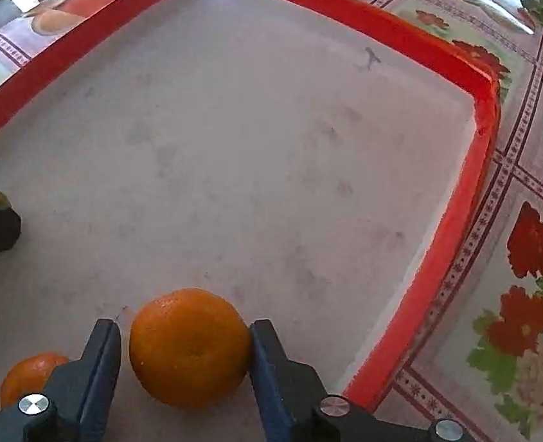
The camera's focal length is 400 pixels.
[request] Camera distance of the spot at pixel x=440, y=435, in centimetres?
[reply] 7.0
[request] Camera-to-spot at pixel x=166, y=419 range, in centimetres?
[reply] 11.6
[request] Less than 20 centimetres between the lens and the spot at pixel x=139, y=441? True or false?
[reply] true
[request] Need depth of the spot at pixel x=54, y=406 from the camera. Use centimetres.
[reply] 6.6
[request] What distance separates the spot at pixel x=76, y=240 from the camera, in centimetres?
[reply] 14.5
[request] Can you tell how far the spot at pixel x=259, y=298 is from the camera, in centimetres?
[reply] 13.8
